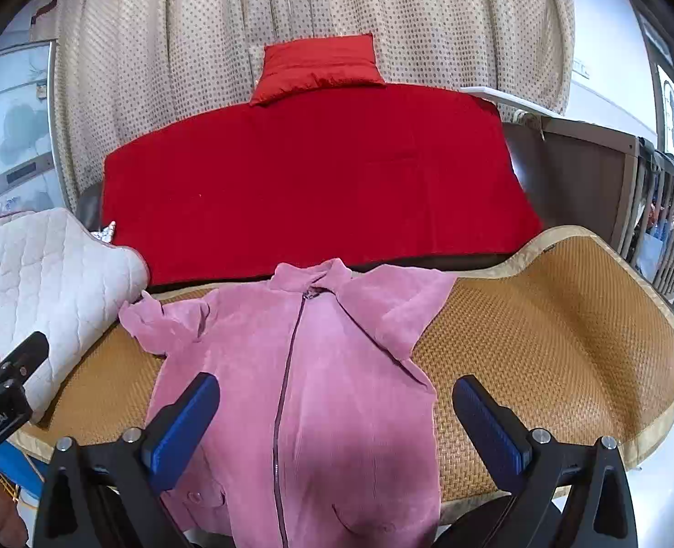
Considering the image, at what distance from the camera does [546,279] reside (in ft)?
1.625

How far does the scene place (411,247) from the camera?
2.179ft

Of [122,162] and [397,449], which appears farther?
[122,162]

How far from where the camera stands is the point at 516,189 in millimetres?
664

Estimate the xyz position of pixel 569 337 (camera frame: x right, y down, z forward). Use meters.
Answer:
(0.407, 0.104, 0.355)

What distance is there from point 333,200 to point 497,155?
0.509 meters

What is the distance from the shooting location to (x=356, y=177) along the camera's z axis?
68.9 cm

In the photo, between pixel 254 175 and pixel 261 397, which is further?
pixel 254 175

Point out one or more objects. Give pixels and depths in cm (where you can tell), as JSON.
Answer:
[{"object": "mat", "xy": [535, 336], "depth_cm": 36.8}, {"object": "wooden crib", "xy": [649, 198]}]

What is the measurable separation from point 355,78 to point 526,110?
644mm

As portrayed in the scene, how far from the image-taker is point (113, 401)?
321mm

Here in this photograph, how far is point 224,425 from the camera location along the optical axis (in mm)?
279

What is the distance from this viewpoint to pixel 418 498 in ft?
0.736

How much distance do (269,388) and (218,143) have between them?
2.360ft

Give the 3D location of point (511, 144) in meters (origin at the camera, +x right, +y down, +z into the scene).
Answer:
(0.581, -0.438, 0.733)

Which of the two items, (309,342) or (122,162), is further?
(122,162)

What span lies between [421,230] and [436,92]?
0.456 metres

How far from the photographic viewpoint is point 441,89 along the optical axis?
2.255 ft
